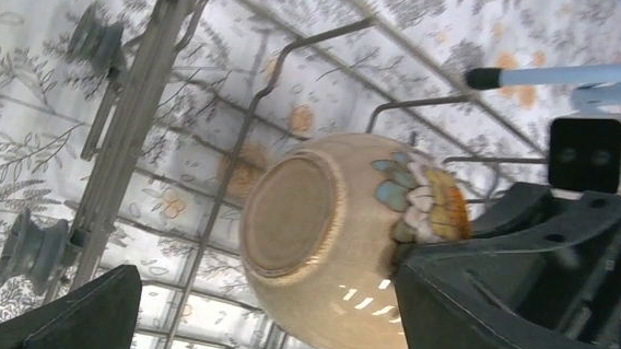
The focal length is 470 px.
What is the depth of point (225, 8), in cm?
28.2
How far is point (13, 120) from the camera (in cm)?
23.0
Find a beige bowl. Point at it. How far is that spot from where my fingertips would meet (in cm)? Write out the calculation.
Where the fingertips would meet: pixel (270, 269), depth ≈ 14.9 cm
Beige bowl: pixel (354, 196), depth ≈ 18.9 cm
Ahead = object depth - fingertip depth = 18.9 - 14.9 = 4.0 cm
Right of the fingertips ≈ 3.3 cm
Down from the fingertips ≈ -2.4 cm
Straight-line distance = √(ahead² + right² + down²) = √(4.0² + 3.3² + (-2.4)²) = 5.7 cm
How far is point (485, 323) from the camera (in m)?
0.09
